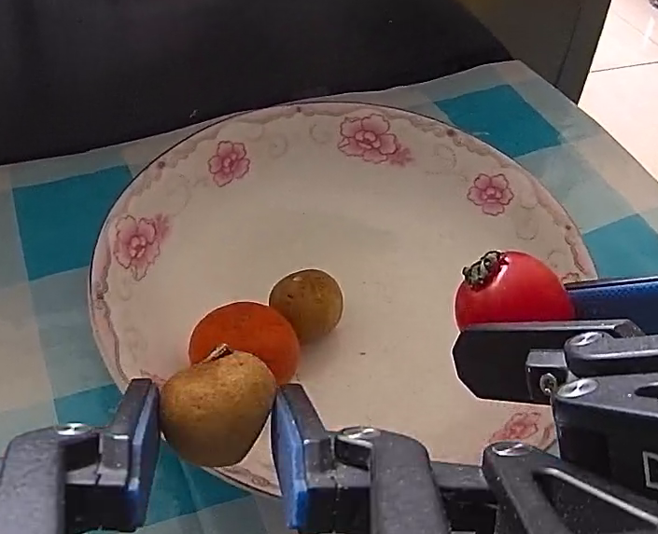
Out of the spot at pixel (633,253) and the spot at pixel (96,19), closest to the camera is the spot at pixel (96,19).
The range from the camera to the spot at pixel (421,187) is 11.7 inches.
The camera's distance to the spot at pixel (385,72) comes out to 14.4 inches.
